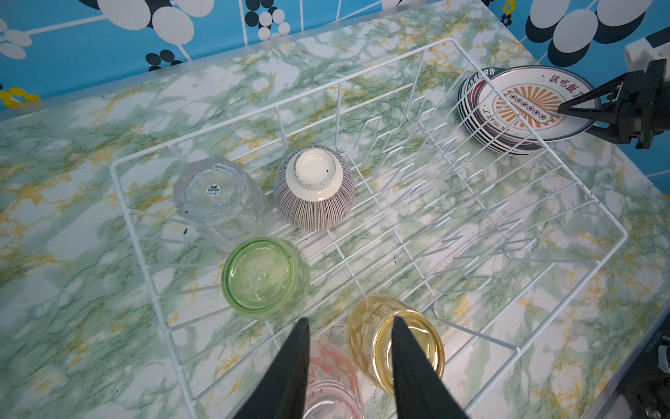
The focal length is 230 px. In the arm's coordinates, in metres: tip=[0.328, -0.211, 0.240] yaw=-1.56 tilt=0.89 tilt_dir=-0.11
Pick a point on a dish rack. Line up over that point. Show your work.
Dish rack: pixel (478, 233)
Spot straight below the gripper: (320, 312)
Gap right in the picture ~ 0.244 m
Gap up in the picture ~ 0.103 m
Picture right, in the arm's axes = (cos(yaw), sin(yaw)) = (cos(-1.56), sin(-1.56)) = (0.011, -1.000)
Picture up, in the arm's axes = (-sin(yaw), cos(yaw)) = (1.000, 0.011)
Move = gap right * picture right + gap up * picture up = 0.244 * (0.011, -1.000) + 0.103 * (1.000, 0.011) = (0.106, -0.243) m
Goal = tip + move = (0.328, -0.211) + (0.106, -0.243) = (0.434, -0.454) m
Length of the move = sqrt(0.106**2 + (-0.243)**2) = 0.265 m
Lined up already (within 0.02 m)? 0.265 >= 0.02, so no
